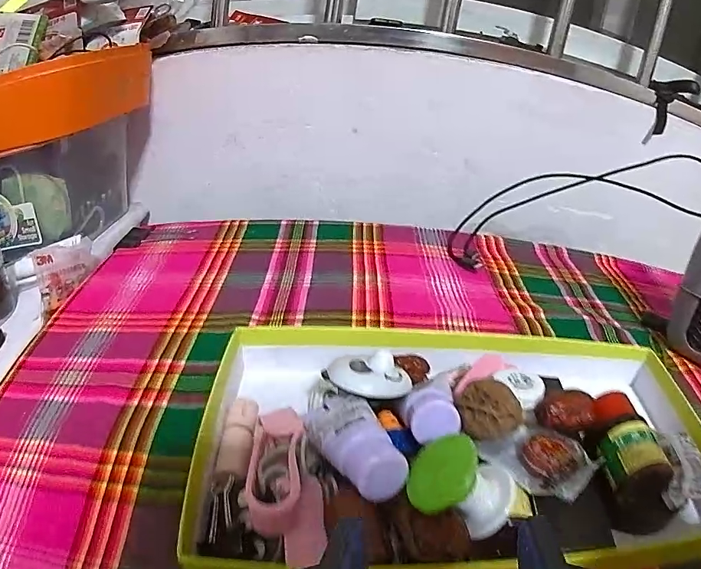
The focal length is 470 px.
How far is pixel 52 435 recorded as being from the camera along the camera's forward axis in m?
0.24

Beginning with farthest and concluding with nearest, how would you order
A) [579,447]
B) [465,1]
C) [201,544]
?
[465,1], [579,447], [201,544]

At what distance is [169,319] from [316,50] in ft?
1.23

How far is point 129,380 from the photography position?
11.20 inches

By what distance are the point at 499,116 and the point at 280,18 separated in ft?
1.09

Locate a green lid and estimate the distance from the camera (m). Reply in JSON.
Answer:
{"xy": [443, 472], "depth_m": 0.163}

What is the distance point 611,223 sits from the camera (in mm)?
617

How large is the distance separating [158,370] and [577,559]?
27.1cm

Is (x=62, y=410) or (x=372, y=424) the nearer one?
(x=372, y=424)

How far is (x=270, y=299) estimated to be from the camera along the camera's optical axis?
0.37 metres

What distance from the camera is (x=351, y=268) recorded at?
1.389 ft

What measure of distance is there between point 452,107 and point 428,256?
23.4 centimetres

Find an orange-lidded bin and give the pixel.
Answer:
(35, 96)

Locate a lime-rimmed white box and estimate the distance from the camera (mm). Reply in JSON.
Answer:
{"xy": [448, 337], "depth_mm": 279}

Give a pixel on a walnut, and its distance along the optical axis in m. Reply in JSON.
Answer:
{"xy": [487, 407], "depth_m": 0.192}

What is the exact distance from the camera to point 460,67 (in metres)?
0.54

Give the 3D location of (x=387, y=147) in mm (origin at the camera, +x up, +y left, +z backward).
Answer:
(178, -40, -587)

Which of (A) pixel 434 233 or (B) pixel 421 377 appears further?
(A) pixel 434 233

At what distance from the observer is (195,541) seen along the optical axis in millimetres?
167

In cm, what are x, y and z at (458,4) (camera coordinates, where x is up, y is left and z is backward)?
(36.1, -10.9, -50.5)

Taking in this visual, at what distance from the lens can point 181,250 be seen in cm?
45.5

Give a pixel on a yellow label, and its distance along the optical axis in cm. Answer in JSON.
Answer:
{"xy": [632, 461], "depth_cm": 17.4}
